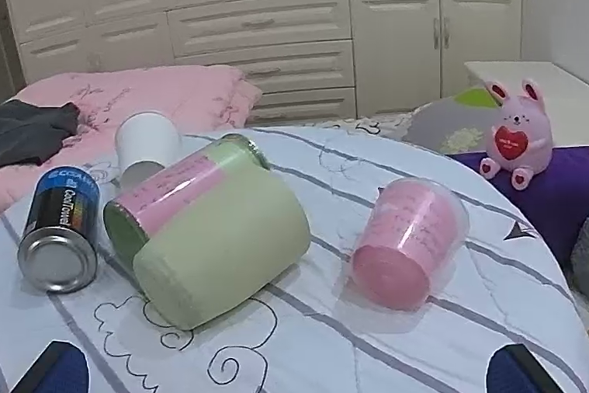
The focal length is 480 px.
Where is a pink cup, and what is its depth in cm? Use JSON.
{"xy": [416, 231], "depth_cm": 28.5}
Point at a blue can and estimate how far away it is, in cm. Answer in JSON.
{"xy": [58, 260], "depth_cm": 33.5}
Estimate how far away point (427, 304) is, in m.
0.299
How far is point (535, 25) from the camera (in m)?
1.735
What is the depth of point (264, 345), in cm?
28.6
